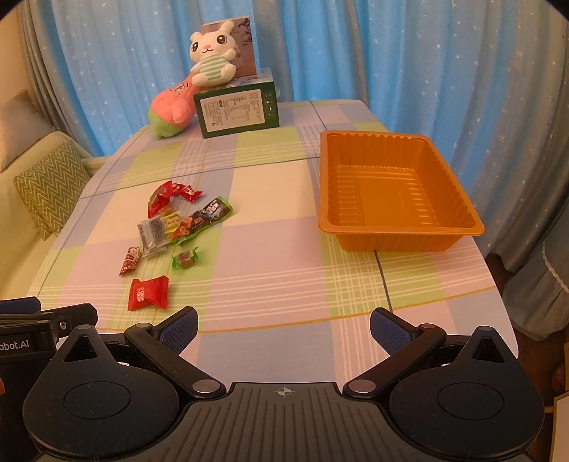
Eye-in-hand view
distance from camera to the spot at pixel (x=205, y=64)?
53.0 centimeters

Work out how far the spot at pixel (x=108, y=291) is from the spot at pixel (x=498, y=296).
55.6 centimeters

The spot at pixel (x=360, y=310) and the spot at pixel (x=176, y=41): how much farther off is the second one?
45.0 centimeters

